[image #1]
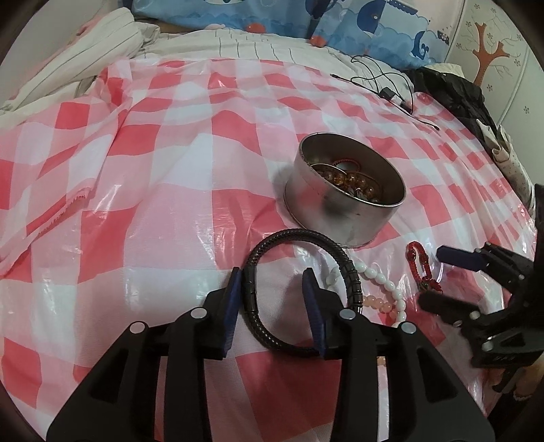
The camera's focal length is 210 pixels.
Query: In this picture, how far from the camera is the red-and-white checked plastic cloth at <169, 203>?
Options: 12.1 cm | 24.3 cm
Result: 12.1 cm
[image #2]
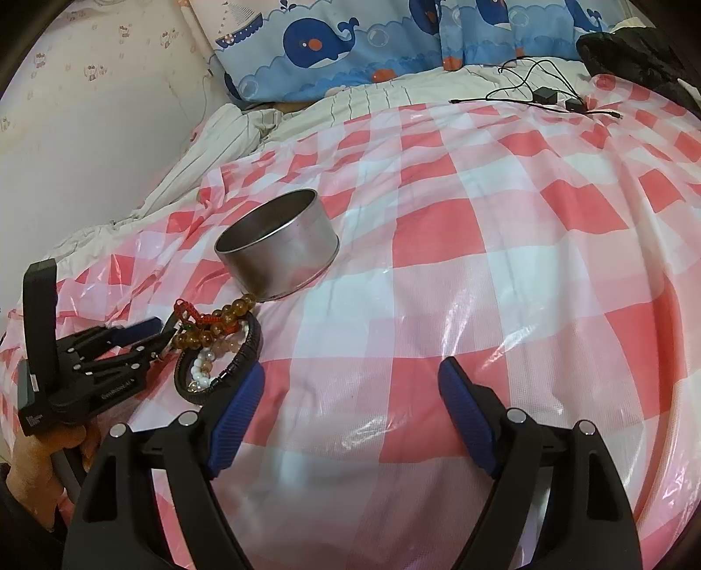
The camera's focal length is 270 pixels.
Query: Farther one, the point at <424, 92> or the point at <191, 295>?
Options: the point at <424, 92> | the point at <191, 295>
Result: the point at <424, 92>
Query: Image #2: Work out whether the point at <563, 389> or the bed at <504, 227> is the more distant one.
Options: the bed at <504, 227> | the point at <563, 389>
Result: the bed at <504, 227>
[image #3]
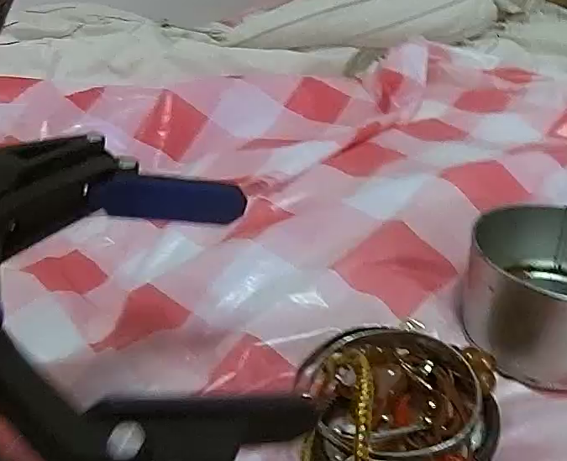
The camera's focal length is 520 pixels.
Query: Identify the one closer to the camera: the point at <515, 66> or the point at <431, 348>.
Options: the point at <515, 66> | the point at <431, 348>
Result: the point at <431, 348>
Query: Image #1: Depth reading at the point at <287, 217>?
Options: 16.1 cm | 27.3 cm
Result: 16.1 cm
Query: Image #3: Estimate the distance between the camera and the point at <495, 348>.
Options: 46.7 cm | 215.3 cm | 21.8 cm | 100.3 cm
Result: 21.8 cm
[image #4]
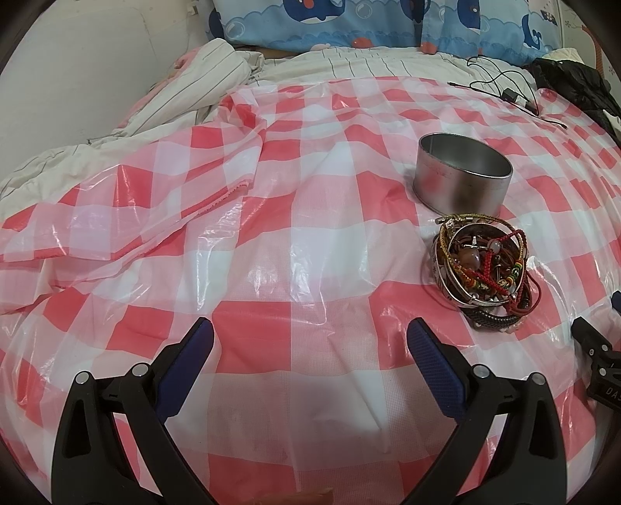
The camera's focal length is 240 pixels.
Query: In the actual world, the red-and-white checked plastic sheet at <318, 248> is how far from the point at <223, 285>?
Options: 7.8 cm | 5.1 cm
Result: 7.8 cm
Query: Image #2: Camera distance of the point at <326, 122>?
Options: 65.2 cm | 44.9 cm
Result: 65.2 cm
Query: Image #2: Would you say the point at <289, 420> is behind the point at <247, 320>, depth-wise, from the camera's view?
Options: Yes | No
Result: No
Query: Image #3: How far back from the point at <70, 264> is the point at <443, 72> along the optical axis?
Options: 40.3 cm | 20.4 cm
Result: 20.4 cm
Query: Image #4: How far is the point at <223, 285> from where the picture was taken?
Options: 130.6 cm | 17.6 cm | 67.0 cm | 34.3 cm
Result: 17.6 cm
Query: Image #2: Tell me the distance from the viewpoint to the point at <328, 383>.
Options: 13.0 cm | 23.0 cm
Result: 13.0 cm
